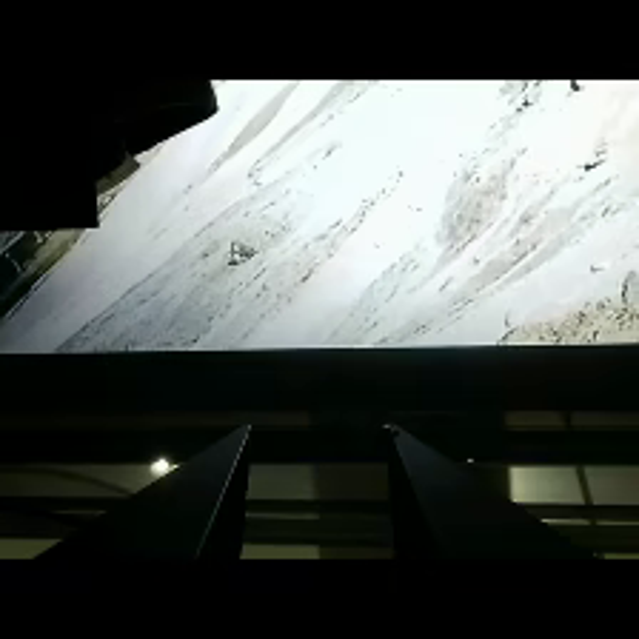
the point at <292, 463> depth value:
42.2 cm
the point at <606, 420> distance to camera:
37.3 cm
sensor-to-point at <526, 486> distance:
39.1 cm
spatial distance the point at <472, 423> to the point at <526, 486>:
4.8 cm
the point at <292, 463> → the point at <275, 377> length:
5.6 cm
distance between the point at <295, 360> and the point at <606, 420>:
17.5 cm
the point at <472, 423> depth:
39.0 cm
